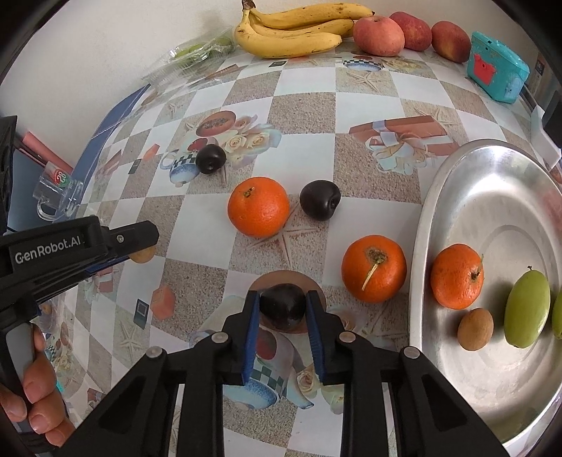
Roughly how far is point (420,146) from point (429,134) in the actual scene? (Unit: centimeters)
Approximately 2.1 cm.
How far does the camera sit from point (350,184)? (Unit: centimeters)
The camera is 14.4 cm from point (350,184).
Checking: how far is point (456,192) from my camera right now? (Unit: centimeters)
Its depth is about 10.4 cm.
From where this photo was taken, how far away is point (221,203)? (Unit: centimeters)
Roughly 16.9 cm.
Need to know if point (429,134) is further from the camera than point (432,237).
yes
